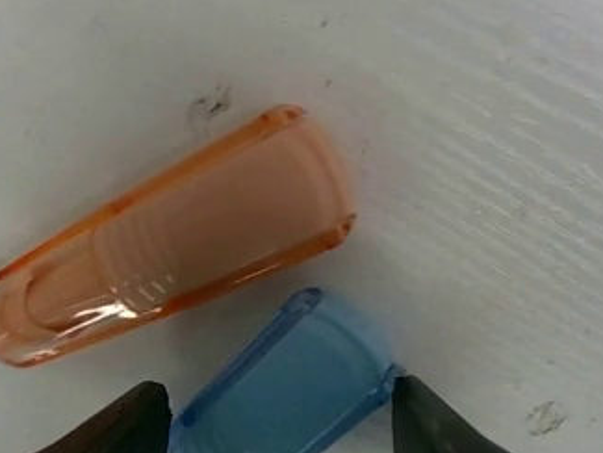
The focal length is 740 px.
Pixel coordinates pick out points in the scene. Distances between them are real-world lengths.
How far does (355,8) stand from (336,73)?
1.1cm

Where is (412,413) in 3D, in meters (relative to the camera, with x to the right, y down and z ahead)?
(0.018, 0.031, 0.118)

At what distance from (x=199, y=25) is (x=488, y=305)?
0.075 m

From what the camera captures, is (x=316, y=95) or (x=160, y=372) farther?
(x=160, y=372)

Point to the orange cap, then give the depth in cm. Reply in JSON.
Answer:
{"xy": [164, 234], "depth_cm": 13.7}

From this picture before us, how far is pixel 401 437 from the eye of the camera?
0.126 metres

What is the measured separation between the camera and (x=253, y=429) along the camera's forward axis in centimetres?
14.2

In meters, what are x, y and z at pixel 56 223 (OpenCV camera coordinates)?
(-0.050, 0.000, 0.152)

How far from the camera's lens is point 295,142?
0.127 meters

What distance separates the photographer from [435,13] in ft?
0.423

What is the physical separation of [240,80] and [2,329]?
0.071 metres

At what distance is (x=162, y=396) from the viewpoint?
0.135 metres

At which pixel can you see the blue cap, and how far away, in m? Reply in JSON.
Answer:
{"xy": [266, 418], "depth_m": 0.141}

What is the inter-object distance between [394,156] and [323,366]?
0.136 feet

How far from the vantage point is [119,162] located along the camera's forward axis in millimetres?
146

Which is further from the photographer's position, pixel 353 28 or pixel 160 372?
pixel 160 372

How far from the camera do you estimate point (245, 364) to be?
14.2 centimetres

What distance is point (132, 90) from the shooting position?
0.468ft
